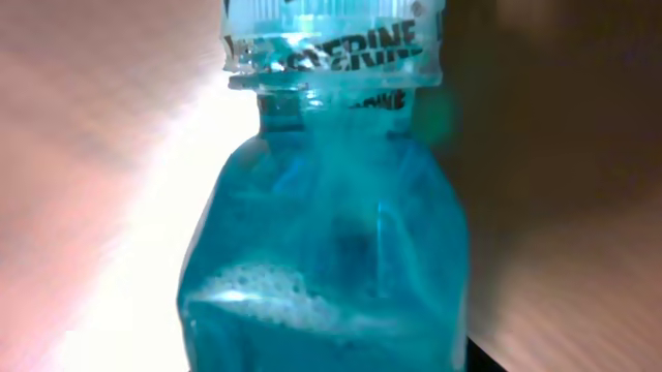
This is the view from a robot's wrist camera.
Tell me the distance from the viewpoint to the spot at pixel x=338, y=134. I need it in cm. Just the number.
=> 6.8
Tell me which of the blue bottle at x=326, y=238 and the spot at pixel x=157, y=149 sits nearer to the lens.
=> blue bottle at x=326, y=238
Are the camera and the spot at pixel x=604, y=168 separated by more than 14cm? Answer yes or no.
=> no
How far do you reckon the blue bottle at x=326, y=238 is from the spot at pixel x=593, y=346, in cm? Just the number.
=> 11.8
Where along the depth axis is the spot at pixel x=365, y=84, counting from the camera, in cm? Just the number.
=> 6.6
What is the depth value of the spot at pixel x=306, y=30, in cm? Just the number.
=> 6.4
